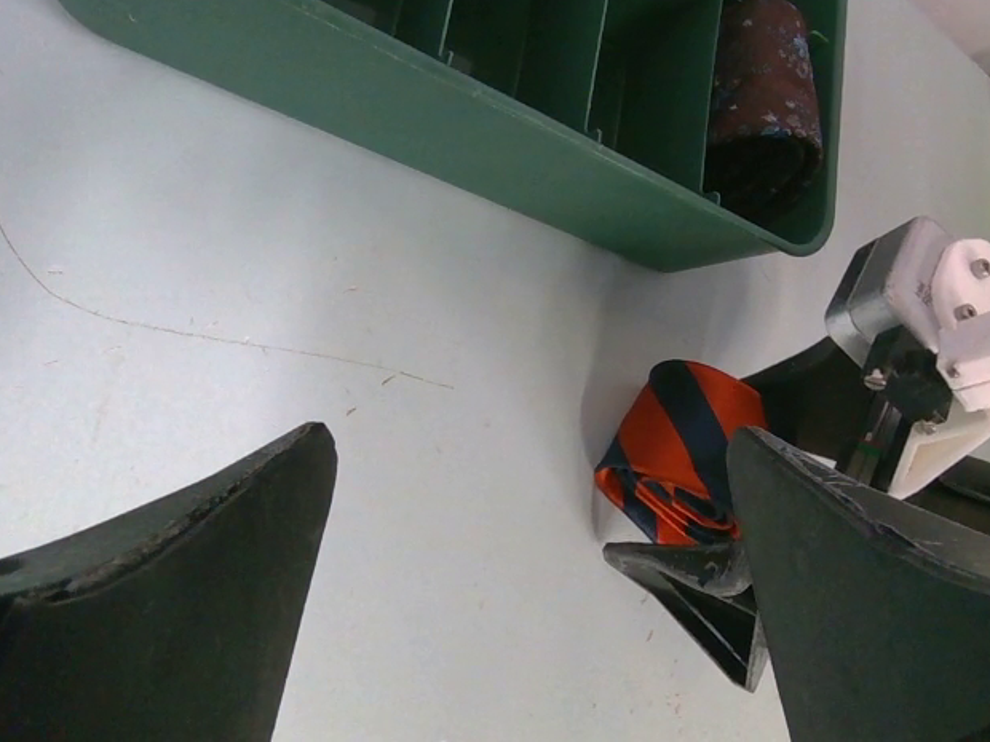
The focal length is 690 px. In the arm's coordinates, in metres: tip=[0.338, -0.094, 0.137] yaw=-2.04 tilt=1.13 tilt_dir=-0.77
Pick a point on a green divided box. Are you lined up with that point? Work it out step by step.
Green divided box: at (514, 55)
Going straight down, the gripper lands at: (344, 454)
Offset right in the picture ≈ 0.071 m
Offset up in the picture ≈ 0.186 m
Picture right, in the arm's axes = (cos(yaw), sin(yaw)) = (cos(-2.04), sin(-2.04)) = (-0.452, -0.892)
Picture up, in the arm's axes = (-sin(yaw), cos(yaw)) = (0.892, -0.452)
Move = offset right · picture right + offset up · picture up = 0.071 · (-0.452, -0.892) + 0.186 · (0.892, -0.452) = (0.134, -0.147) m
Target = tip + move = (0.338, -0.094) + (0.134, -0.147) = (0.472, -0.241) m
Distance to move = √(0.134² + (-0.147)²) = 0.199 m
Lined up (within 0.02 m)? 0.199 ≥ 0.02, so no
